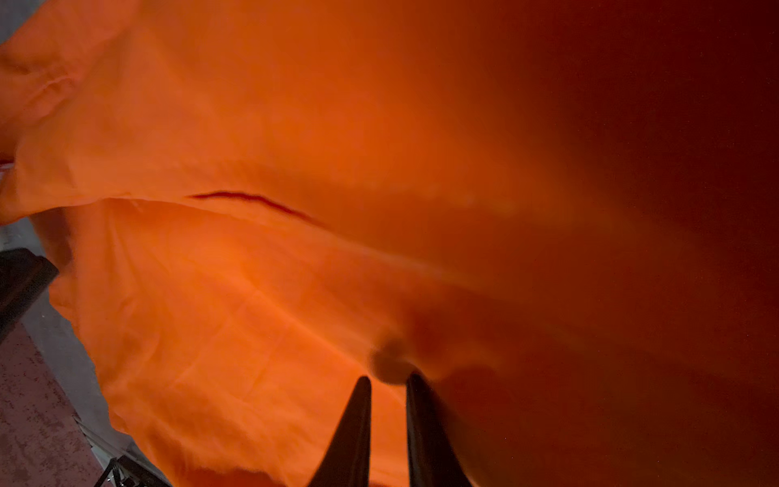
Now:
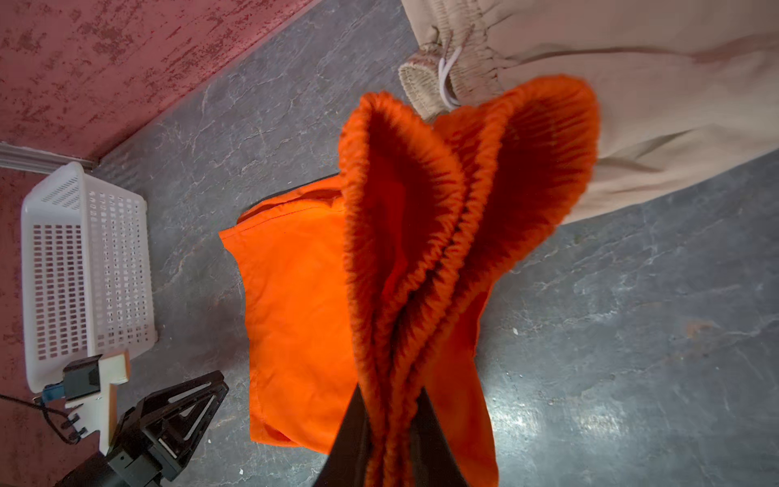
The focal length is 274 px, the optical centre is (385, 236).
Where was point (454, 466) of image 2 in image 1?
on the gripper
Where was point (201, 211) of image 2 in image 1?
out of view
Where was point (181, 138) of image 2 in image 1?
out of view
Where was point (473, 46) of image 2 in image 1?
out of view
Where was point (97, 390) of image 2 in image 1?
out of view
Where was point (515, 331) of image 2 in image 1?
out of view
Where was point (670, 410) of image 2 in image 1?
out of view
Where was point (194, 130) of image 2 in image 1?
out of view
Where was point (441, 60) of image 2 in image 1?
out of view
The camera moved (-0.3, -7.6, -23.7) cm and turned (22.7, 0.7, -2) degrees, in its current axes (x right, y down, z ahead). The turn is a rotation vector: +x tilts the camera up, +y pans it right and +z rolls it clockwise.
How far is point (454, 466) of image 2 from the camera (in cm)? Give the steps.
Same point in image 1: it moves with the camera, so can't triangulate
Estimated depth: about 5.9 cm
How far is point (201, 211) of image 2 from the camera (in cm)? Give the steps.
Same point in image 1: out of view, so can't triangulate
Estimated depth: about 47.3 cm
